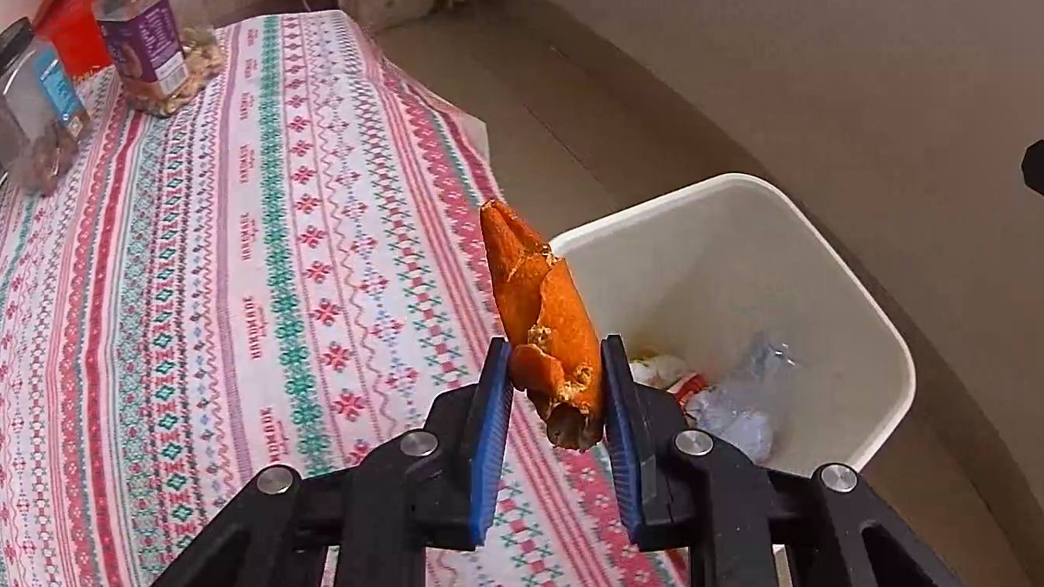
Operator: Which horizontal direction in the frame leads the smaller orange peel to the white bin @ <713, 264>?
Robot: Right.
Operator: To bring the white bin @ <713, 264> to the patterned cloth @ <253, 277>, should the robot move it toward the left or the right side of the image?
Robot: Left.
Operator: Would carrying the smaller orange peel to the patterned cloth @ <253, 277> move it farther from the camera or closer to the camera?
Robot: Farther.
